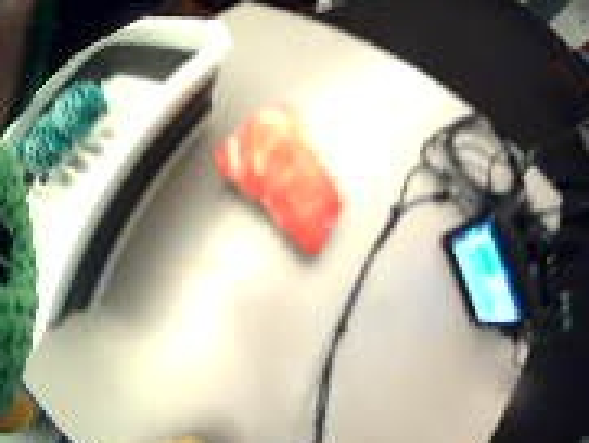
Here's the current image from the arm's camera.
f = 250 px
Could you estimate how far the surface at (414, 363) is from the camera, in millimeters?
Looks like 229 mm.

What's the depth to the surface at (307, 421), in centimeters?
I'd say 19.8 cm.

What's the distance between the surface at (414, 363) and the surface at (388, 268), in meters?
0.115 m

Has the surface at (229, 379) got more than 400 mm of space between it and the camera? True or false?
False

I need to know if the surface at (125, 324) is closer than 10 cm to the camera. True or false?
False

